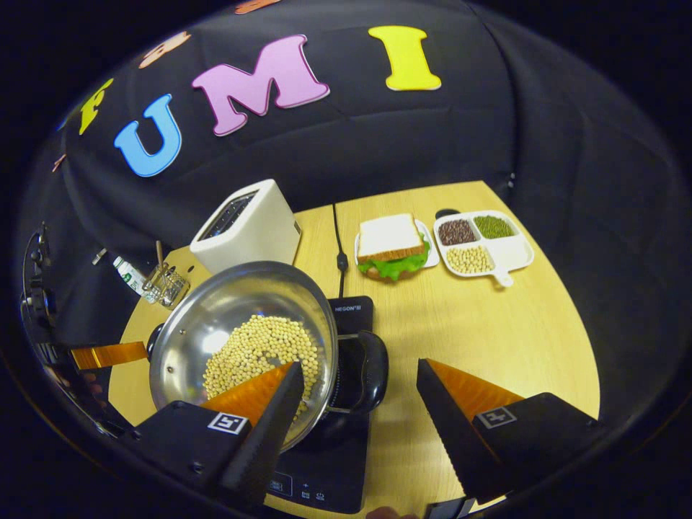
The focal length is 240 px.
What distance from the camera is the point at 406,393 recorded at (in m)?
0.215

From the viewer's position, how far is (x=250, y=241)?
339mm

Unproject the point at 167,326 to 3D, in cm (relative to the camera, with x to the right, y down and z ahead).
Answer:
(-25.4, 10.4, 23.9)

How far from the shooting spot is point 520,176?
0.602 meters

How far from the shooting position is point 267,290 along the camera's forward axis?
0.926 feet

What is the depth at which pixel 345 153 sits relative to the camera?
60.0 cm

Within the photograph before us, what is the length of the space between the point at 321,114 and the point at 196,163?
1.423ft

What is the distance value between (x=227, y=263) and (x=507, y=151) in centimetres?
88.8

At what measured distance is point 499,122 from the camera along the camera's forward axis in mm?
484

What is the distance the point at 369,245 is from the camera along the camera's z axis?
359mm

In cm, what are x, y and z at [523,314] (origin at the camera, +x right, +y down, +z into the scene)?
(23.6, 8.2, 23.2)

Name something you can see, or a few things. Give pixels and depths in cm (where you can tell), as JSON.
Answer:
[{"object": "sandwich", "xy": [391, 245], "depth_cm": 33.6}, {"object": "pot", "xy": [233, 302], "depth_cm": 29.4}, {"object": "cooktop", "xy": [326, 469]}, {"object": "divided dish", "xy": [481, 241], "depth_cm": 32.7}]

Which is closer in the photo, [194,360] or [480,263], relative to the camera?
[194,360]

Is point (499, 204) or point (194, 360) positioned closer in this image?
point (194, 360)

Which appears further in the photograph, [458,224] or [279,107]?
[279,107]

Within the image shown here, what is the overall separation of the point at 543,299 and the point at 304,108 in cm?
70.4

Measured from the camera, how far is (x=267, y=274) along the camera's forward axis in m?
0.268

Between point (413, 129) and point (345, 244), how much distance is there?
1.446 feet
